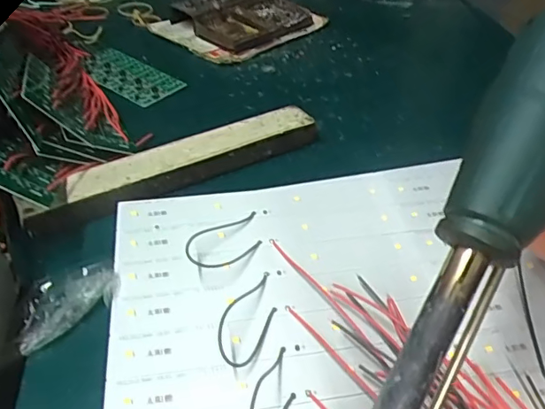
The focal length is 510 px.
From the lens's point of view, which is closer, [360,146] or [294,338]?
[294,338]

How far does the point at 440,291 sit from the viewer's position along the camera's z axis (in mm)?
165

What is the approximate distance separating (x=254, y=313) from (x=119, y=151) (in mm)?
148

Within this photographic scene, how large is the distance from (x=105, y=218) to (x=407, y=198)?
0.603 feet

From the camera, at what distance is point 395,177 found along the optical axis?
1.117 ft

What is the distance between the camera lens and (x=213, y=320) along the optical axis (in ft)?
0.811

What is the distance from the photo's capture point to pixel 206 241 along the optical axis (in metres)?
0.283

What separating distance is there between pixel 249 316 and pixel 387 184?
134 millimetres

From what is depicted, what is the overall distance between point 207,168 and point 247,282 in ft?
0.332

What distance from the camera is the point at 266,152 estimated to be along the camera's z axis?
356 millimetres

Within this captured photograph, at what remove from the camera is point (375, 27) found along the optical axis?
0.546m

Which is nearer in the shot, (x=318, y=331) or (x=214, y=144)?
(x=318, y=331)

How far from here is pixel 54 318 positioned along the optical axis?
248mm

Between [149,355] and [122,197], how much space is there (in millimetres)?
110

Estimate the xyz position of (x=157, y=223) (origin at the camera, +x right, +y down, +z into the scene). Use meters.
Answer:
(-0.066, 0.011, 0.294)

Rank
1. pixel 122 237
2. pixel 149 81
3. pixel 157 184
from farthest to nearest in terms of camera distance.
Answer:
pixel 149 81
pixel 157 184
pixel 122 237

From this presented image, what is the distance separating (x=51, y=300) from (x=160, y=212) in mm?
76

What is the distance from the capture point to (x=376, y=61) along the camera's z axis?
49.4cm

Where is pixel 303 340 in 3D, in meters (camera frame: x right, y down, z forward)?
(0.015, 0.064, 0.241)

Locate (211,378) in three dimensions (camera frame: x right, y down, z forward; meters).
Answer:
(-0.027, 0.076, 0.225)

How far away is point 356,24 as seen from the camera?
54.9 centimetres

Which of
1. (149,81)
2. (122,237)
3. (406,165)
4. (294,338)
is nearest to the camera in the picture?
(294,338)

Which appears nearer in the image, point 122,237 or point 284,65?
point 122,237
